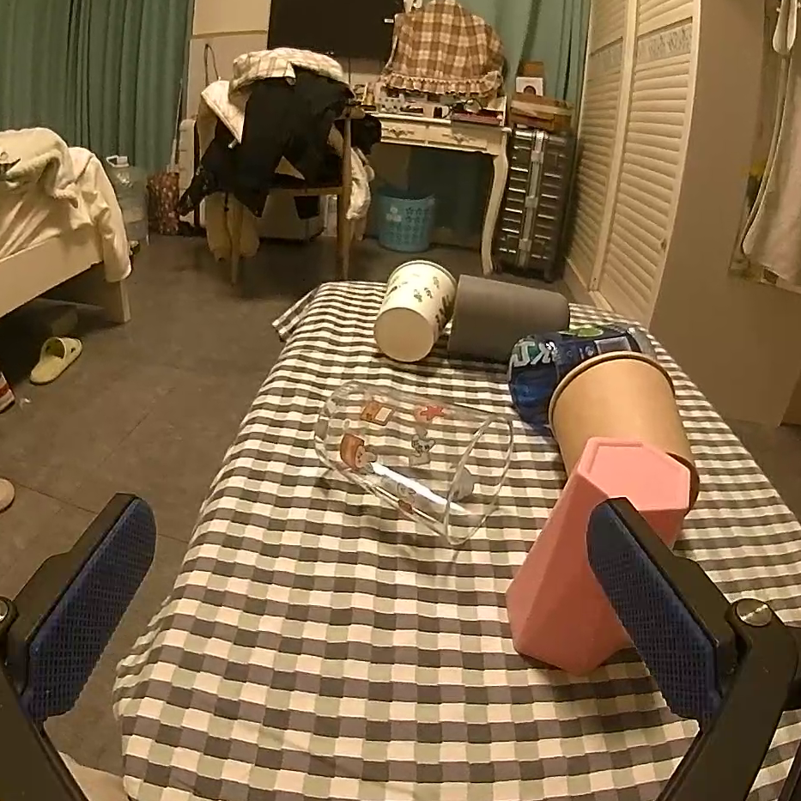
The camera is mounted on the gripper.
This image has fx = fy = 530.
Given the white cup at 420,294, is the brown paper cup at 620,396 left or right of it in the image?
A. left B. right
B
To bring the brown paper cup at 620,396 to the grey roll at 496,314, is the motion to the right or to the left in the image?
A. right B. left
B
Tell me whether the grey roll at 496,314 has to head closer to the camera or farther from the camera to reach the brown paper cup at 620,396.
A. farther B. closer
B
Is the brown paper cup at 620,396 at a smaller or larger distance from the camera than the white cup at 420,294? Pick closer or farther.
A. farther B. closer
B
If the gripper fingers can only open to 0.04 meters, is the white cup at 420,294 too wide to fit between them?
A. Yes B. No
A
